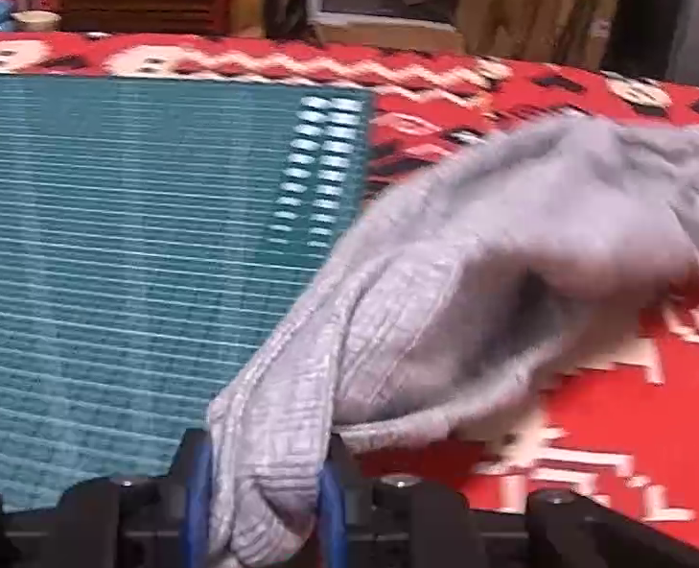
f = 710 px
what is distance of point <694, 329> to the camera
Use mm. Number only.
306

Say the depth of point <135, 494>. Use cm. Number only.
9.6

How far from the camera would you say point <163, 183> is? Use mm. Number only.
370

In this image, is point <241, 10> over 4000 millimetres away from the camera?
No

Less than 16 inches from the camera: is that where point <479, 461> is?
Yes

